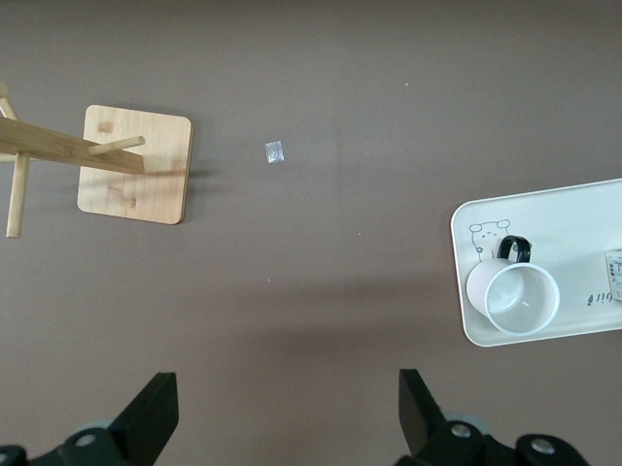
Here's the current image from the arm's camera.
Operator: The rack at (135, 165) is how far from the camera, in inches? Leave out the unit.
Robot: 21.2
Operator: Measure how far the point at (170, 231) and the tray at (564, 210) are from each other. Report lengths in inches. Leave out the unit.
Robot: 23.0
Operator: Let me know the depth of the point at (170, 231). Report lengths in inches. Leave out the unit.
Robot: 22.5
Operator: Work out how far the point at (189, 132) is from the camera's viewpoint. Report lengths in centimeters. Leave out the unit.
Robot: 55.3
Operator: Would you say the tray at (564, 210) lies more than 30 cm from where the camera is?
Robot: yep
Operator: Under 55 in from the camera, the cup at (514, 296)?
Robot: yep
